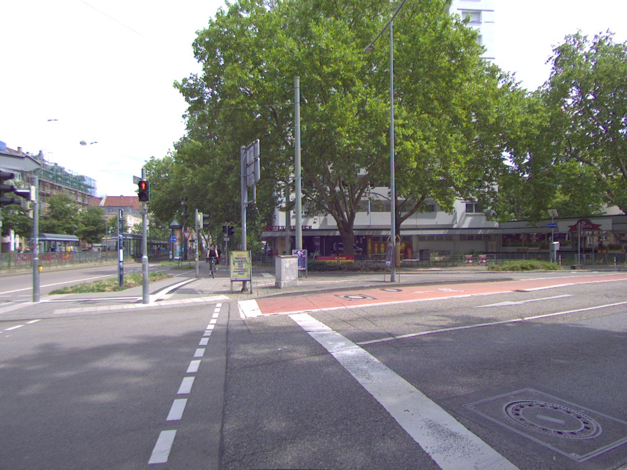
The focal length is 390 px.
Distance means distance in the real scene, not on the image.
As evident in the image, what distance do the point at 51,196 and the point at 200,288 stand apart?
71023 mm

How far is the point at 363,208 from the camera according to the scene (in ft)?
145

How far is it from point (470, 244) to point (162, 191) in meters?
40.4

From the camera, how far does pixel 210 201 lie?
48515mm

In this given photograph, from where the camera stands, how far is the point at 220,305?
32.0ft

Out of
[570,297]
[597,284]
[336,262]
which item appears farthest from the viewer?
[336,262]

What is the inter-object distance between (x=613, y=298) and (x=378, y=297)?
599 centimetres

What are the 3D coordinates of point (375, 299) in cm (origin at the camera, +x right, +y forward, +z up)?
(174, 1096, -175)

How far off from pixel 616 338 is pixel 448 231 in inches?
1651

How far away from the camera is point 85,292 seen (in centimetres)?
1235

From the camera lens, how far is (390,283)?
560 inches

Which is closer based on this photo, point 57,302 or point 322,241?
point 57,302

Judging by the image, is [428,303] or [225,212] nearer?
[428,303]

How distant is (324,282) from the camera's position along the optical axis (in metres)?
13.5

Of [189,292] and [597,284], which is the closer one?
[189,292]

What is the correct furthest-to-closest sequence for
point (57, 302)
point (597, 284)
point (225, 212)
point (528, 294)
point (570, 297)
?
1. point (225, 212)
2. point (597, 284)
3. point (528, 294)
4. point (570, 297)
5. point (57, 302)

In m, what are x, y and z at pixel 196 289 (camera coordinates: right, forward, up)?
(-3.77, 12.27, -1.68)

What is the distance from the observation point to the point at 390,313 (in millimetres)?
8613

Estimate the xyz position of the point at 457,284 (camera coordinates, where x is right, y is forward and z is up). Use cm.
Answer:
(529, 1448, -176)

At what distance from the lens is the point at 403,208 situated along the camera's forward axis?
147 ft

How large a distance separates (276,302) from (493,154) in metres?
34.5

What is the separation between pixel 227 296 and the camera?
11.0 metres

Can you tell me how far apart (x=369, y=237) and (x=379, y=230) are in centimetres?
150
